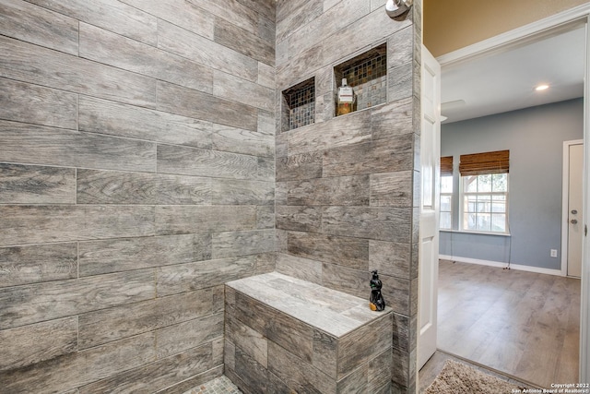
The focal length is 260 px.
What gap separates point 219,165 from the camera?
181 cm

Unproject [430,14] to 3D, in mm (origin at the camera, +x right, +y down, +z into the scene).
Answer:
(1086, -1468, 2102)

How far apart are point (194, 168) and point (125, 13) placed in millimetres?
913

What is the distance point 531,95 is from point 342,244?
15.0 feet

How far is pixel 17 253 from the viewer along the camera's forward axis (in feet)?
3.88

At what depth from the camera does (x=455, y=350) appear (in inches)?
83.7

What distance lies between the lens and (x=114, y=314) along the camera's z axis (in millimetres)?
1396

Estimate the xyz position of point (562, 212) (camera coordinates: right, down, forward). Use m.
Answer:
(4.35, 0.25, 4.24)

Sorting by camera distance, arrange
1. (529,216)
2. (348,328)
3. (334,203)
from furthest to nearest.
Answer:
(529,216), (334,203), (348,328)

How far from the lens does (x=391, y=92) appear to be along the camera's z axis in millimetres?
1453

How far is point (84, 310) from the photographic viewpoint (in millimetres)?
1317

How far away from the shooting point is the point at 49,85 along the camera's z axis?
4.10 feet

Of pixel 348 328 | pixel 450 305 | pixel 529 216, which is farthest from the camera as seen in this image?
pixel 529 216

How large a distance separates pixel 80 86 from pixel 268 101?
3.90ft

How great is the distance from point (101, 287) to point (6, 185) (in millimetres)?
626

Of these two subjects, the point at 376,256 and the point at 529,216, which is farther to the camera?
the point at 529,216

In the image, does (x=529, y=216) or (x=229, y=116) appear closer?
(x=229, y=116)

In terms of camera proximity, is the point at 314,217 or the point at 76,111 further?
the point at 314,217

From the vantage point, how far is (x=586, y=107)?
1.48 meters

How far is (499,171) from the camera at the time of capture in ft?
16.1

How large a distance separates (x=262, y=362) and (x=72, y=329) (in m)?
0.97

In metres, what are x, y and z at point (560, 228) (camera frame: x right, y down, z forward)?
(4.34, 0.51, 4.27)

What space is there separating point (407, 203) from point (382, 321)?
2.05ft
